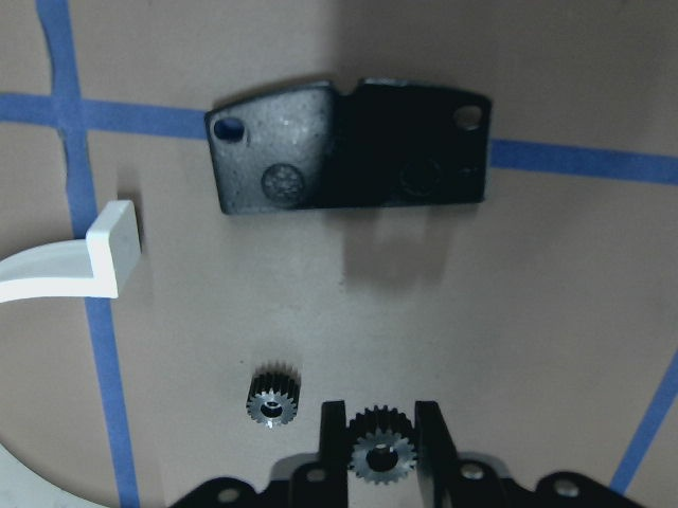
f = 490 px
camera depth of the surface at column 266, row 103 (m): 0.144
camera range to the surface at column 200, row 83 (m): 0.152
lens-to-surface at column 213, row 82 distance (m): 0.151
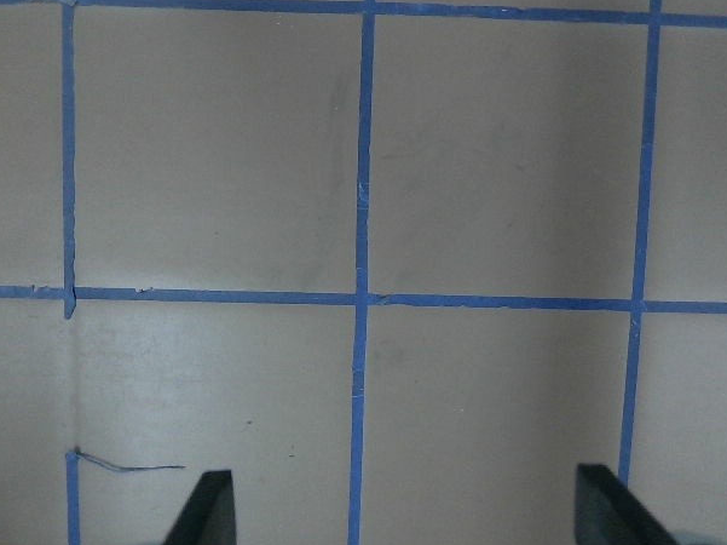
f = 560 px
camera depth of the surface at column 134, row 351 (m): 0.477
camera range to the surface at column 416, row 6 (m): 0.458
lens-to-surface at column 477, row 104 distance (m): 0.466
